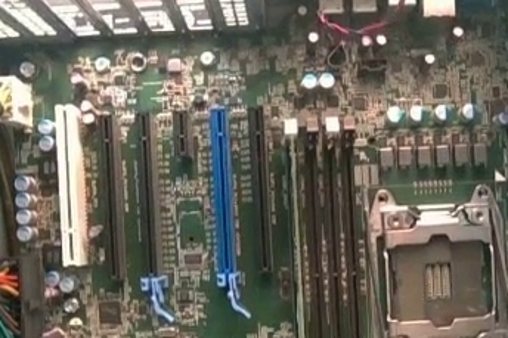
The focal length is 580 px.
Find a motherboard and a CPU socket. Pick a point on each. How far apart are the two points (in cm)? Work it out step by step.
Motherboard: pixel (310, 238), depth ≈ 32.3 cm
CPU socket: pixel (437, 306), depth ≈ 32.2 cm
Gap in the image plane ≈ 8.0 cm
Depth gap = 32.3 − 32.2 = 0.1 cm
Distance = √(gap in the image plane² + depth gap²) = √(8.0² + 0.1²) = 8.0 cm
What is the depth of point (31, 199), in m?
0.316
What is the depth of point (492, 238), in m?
0.322
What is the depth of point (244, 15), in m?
0.300
